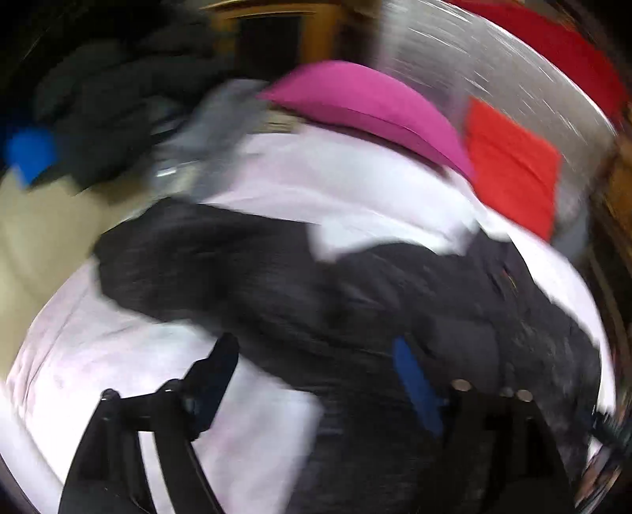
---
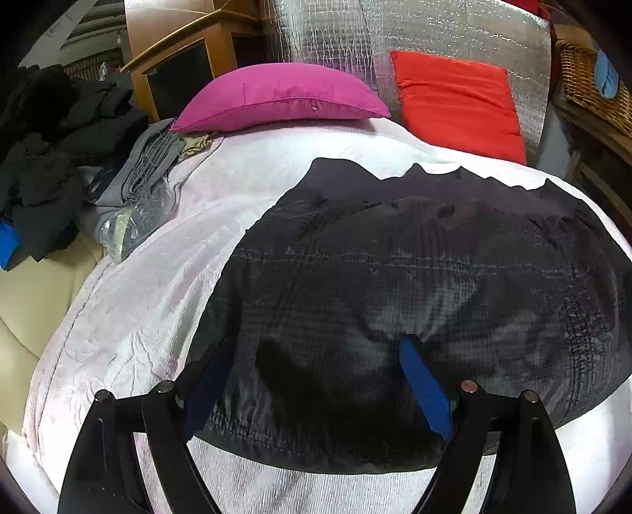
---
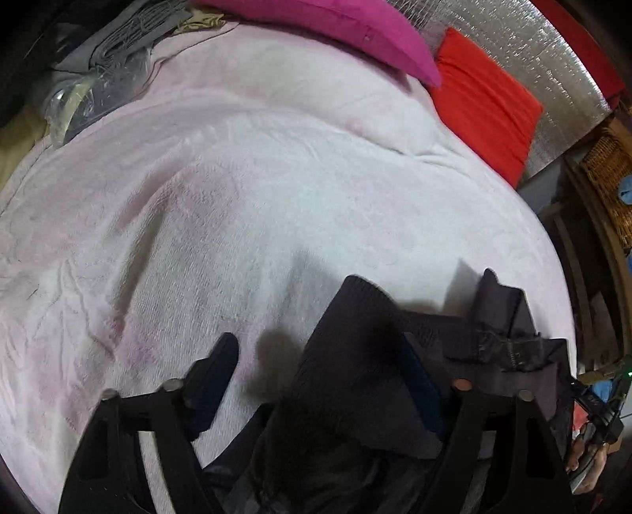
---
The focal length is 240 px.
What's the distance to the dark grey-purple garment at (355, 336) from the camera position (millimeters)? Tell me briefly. Estimated at 117 mm.
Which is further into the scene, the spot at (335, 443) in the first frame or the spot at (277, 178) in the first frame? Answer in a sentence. It would be the spot at (277, 178) in the first frame.
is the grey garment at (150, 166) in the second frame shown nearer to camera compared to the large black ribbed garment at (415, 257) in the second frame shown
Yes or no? no
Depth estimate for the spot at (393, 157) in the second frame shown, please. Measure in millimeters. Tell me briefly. Looks like 364 mm.
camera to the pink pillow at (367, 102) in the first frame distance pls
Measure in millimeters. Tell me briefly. About 352 mm from the camera.
